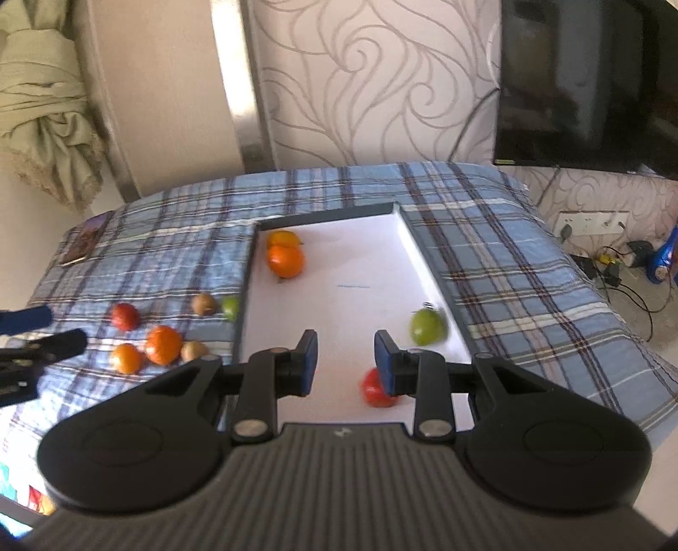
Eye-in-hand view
Quick check: the blurred green fruit wider than 7 cm? (Y/N)
N
Which is closer to the camera if you compare the blue-walled white tray and the blurred green fruit?
the blurred green fruit
